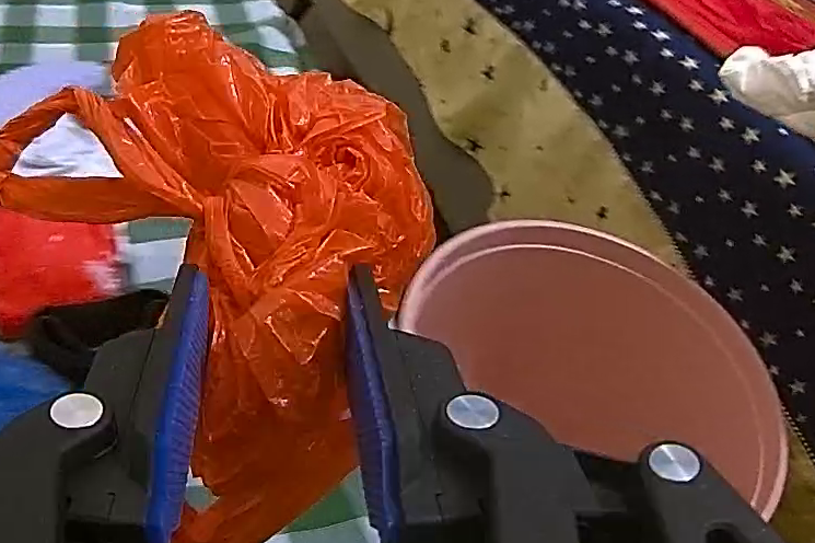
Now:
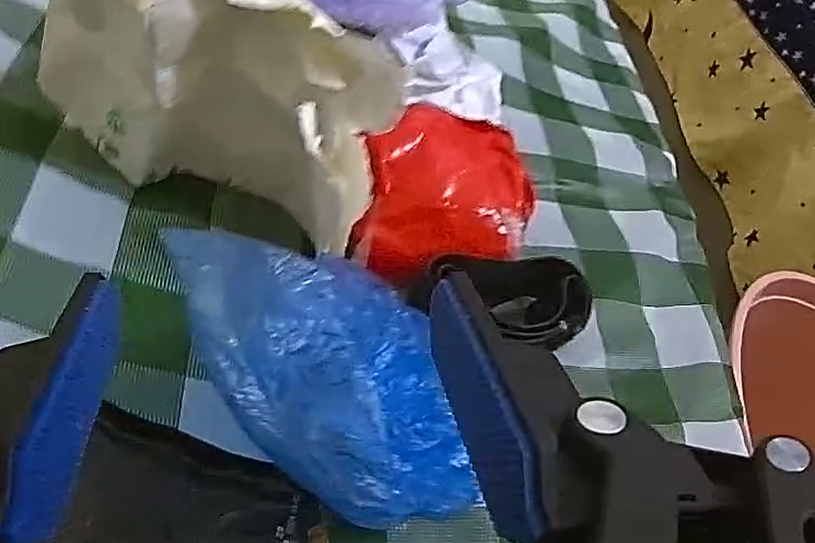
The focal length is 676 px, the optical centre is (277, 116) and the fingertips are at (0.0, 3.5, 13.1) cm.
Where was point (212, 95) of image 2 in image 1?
out of view
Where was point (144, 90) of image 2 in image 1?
out of view
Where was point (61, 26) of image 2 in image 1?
out of view
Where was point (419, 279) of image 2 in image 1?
[31, 331]
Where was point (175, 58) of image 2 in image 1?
out of view
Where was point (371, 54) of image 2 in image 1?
out of view
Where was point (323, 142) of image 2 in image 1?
out of view
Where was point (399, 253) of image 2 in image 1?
[12, 314]
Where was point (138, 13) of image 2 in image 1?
out of view
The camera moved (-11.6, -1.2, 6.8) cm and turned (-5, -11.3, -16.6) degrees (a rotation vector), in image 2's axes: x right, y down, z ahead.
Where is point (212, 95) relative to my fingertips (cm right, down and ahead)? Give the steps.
Same point in image 1: out of view, so can't triangulate
Depth by eye ≈ 19.8 cm
Right of the camera = (x − centre x) × depth / focal length = (212 − 277) × 19.8 / 676 = -1.9 cm
Down from the camera = (y − centre y) × depth / focal length = (95 − 116) × 19.8 / 676 = -0.6 cm
From the fingertips = (right, down, depth) − fingertips = (-1.9, -0.6, 19.8) − (0.0, 3.5, 13.1) = (-1.9, -4.1, 6.7) cm
Between the fingers? no
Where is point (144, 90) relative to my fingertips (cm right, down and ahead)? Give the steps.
Same point in image 1: out of view, so can't triangulate
Depth by eye ≈ 19.9 cm
Right of the camera = (x − centre x) × depth / focal length = (144 − 277) × 19.9 / 676 = -3.9 cm
Down from the camera = (y − centre y) × depth / focal length = (90 − 116) × 19.9 / 676 = -0.8 cm
From the fingertips = (right, down, depth) − fingertips = (-3.9, -0.8, 19.9) − (0.0, 3.5, 13.1) = (-3.9, -4.3, 6.8) cm
Between the fingers? no
